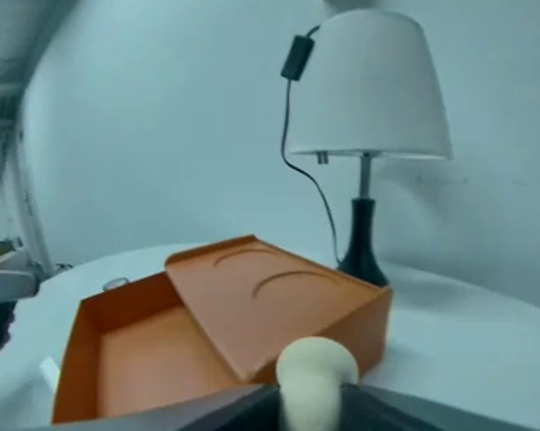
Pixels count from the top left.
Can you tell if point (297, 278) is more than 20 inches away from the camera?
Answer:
No
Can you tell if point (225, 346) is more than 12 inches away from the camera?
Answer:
No
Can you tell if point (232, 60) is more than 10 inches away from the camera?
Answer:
Yes
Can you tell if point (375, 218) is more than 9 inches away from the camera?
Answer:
Yes
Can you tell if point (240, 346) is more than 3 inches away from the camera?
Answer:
Yes
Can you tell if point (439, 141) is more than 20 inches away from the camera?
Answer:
No
